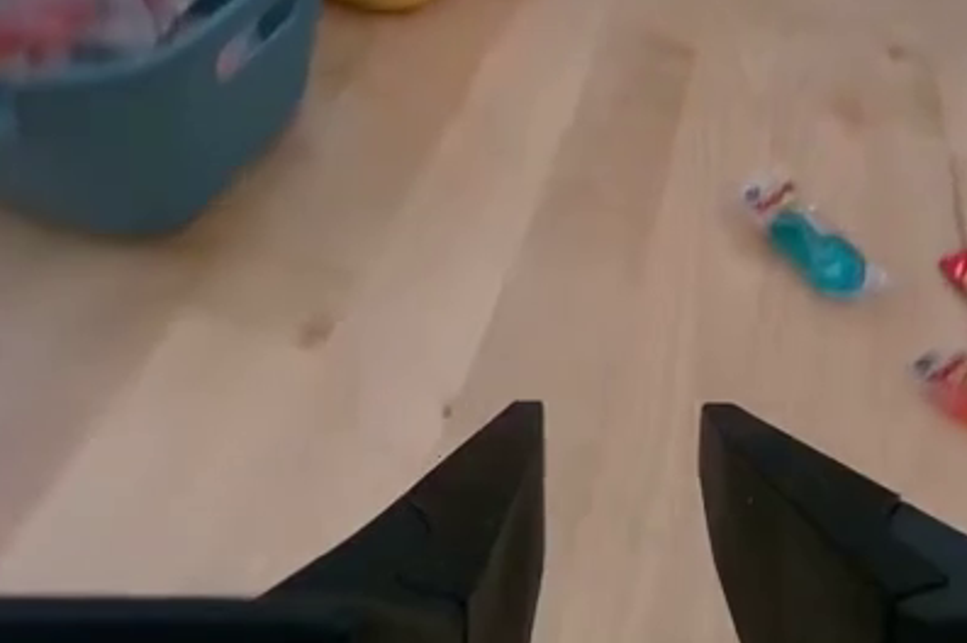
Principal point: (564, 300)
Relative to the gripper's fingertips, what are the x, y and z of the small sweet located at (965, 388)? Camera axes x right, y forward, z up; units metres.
(0.143, 0.191, -0.015)

